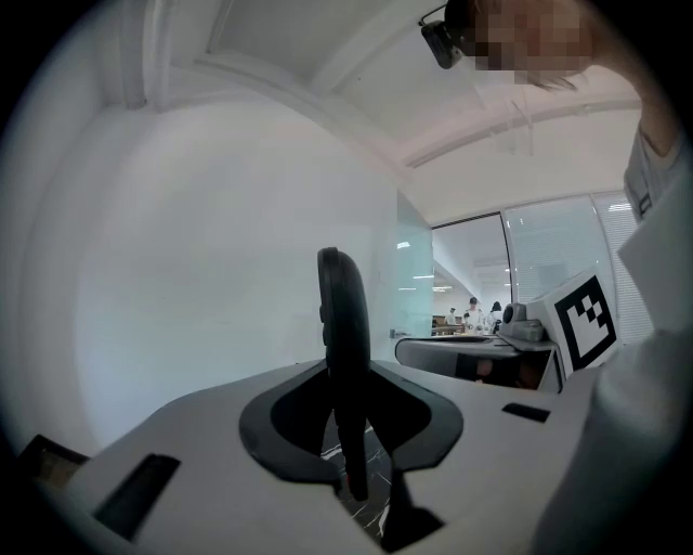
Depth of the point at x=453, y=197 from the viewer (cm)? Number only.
198.0

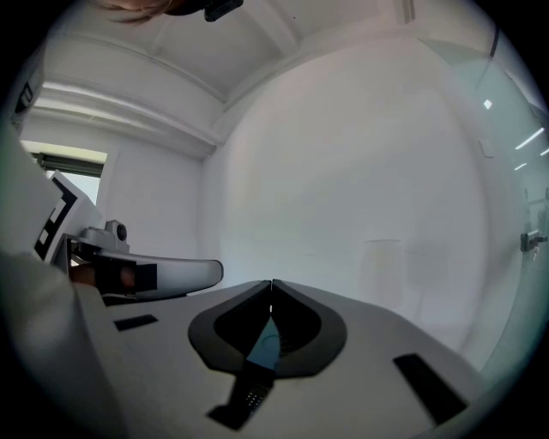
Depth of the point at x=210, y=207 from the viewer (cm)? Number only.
119.9

